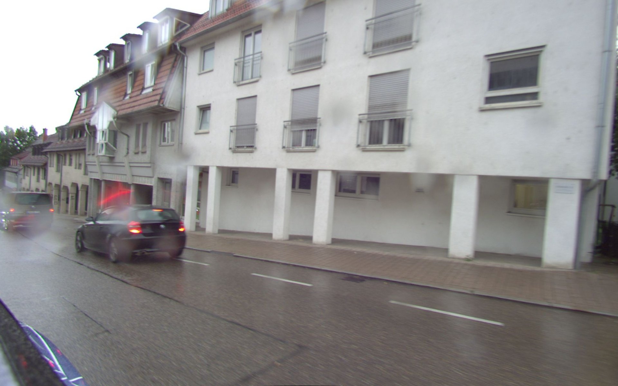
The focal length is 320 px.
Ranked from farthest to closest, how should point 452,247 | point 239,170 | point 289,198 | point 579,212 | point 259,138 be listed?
point 239,170, point 259,138, point 289,198, point 452,247, point 579,212

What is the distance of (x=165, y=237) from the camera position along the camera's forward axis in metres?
7.12

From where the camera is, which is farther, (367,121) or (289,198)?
(289,198)

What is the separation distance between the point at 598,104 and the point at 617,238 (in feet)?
17.2

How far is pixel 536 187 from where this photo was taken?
8.48 metres

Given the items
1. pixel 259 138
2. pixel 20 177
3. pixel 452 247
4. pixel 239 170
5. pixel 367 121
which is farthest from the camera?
pixel 20 177

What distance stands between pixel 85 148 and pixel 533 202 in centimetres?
2947

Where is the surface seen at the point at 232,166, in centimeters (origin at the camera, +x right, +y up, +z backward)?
(-305, 106, -1364)

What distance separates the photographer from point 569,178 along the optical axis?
663 cm

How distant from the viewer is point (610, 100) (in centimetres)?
625

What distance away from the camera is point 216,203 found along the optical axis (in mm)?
14544

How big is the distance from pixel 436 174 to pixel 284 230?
5.57 meters

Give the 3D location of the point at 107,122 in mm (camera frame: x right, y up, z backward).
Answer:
(-12735, 4367, -20781)

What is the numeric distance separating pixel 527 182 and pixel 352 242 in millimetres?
5498

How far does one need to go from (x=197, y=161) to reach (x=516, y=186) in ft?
41.7

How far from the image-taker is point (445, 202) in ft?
31.6

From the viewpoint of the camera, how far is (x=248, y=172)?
1532 cm

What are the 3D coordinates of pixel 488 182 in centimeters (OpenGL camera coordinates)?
(505, 24, -879)

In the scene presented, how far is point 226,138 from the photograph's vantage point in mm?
13879

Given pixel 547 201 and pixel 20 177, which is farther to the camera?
pixel 20 177

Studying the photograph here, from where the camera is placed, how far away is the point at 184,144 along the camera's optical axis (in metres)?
16.1

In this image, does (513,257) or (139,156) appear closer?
(513,257)

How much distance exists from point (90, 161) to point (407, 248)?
82.6ft
